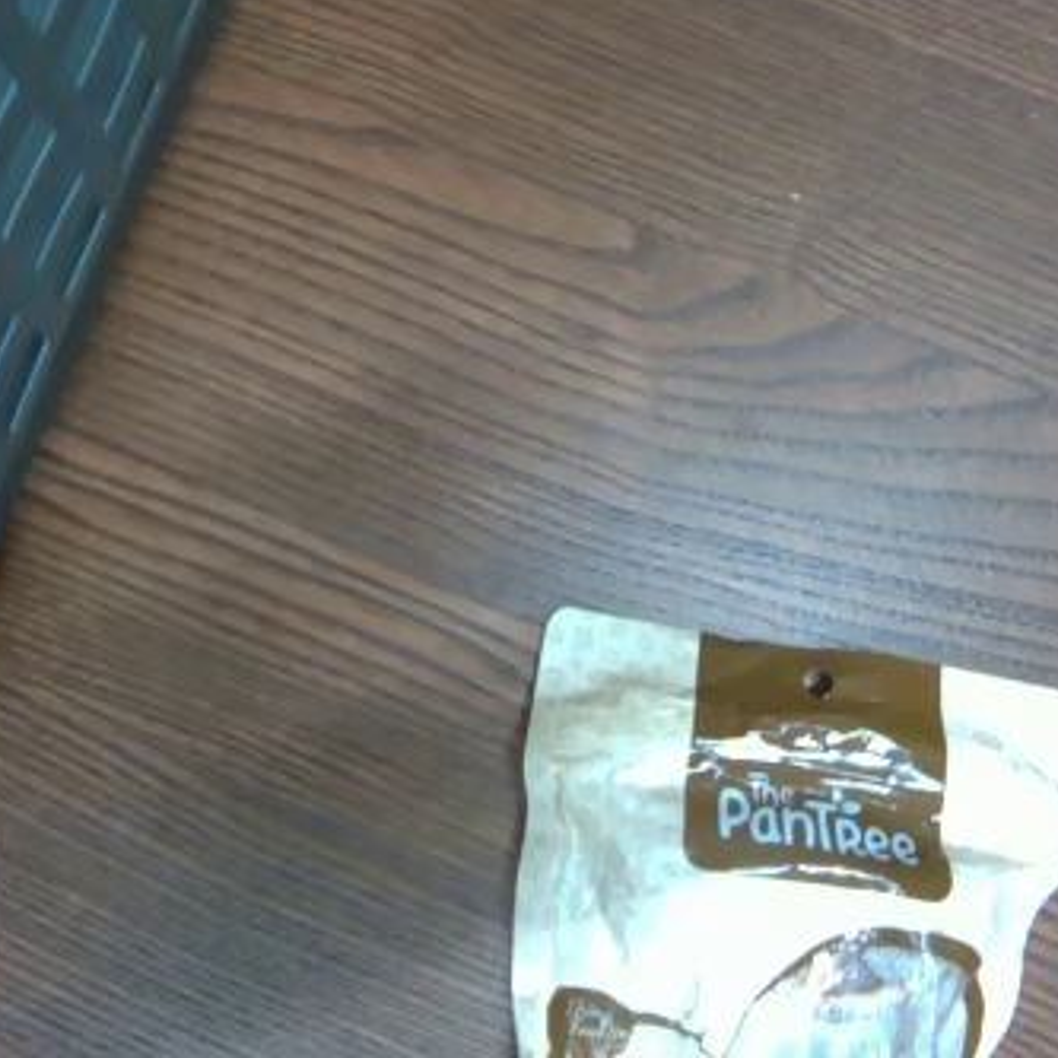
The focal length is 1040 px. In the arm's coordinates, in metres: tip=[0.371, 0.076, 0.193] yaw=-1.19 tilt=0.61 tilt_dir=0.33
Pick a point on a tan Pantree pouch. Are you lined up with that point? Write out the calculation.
Tan Pantree pouch: pixel (808, 837)
Spot straight below the gripper: (483, 712)
Gap right in the image: about 0.088 m
Gap up in the image: about -0.031 m
Image right, in the arm's axes = (cos(yaw), sin(yaw)) = (cos(-1.19), sin(-1.19)) = (0.372, -0.928)
Image up, in the arm's axes = (-sin(yaw), cos(yaw)) = (0.928, 0.372)
Move = gap right * image right + gap up * image up = 0.088 * (0.372, -0.928) + (-0.031) * (0.928, 0.372) = (0.004, -0.093) m
Target = tip + move = (0.371, 0.076) + (0.004, -0.093) = (0.375, -0.017) m
Length of the move = sqrt(0.004^2 + (-0.093)^2) = 0.093 m
Lined up (within 0.02 m)? 0.093 >= 0.02, so no
